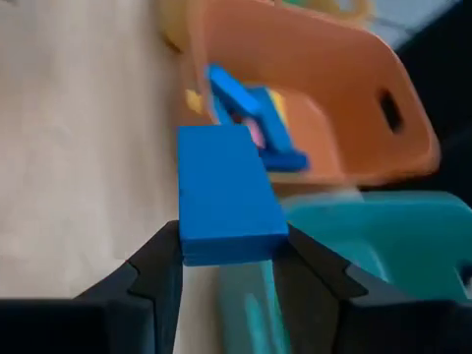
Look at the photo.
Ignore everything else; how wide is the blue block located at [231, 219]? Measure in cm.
approximately 2.8 cm
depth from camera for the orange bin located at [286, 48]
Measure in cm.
approximately 38.3 cm
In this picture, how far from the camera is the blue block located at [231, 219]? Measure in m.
approximately 0.091 m
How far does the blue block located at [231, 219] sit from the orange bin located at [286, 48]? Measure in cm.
approximately 35.1 cm
